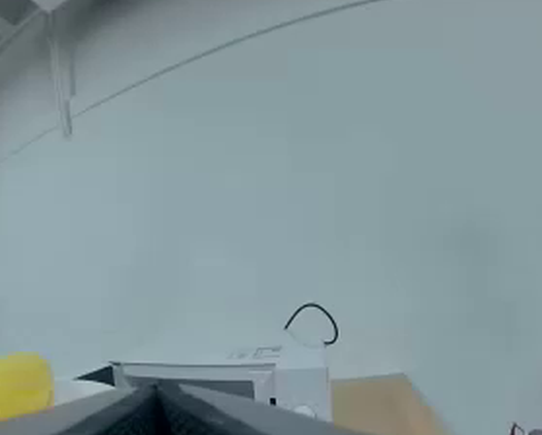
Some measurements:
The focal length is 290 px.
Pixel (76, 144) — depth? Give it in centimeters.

118.1 centimeters

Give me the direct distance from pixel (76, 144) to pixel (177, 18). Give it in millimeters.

797 millimeters

